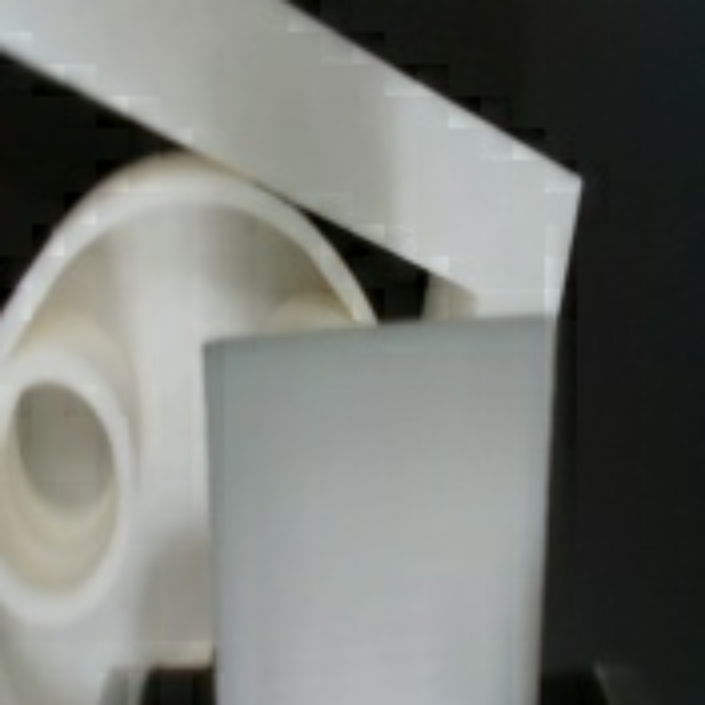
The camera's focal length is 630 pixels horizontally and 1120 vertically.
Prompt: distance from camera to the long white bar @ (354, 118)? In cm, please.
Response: 13.3 cm

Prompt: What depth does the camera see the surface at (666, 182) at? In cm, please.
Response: 18.8 cm

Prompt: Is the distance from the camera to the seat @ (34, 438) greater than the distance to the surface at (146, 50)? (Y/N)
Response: Y

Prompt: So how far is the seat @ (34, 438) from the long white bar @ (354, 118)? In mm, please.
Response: 88 mm

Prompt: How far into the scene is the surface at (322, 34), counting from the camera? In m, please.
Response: 0.129 m

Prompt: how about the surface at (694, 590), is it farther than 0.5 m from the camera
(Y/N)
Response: N

